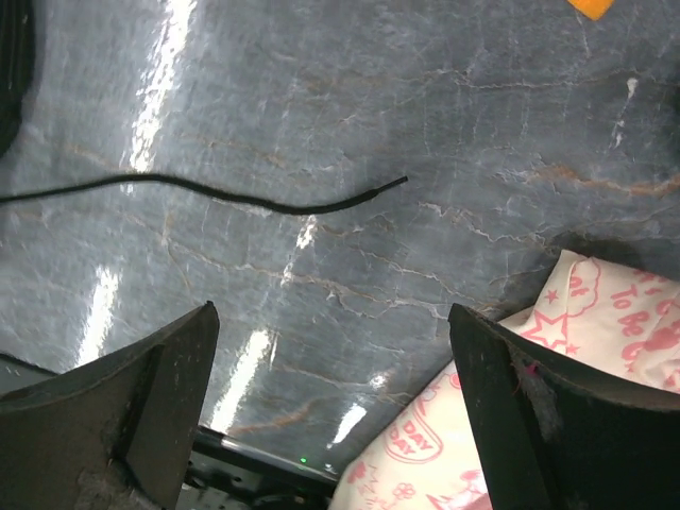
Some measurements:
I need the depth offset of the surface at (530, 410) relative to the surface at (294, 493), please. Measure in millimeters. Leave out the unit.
-234

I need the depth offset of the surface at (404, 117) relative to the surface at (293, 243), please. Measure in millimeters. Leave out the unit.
-33

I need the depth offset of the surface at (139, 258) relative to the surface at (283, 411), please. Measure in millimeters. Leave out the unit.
-54

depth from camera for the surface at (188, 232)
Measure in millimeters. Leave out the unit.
237

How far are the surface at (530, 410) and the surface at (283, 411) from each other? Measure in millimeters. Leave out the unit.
241

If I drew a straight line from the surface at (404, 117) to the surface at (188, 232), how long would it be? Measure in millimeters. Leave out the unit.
134

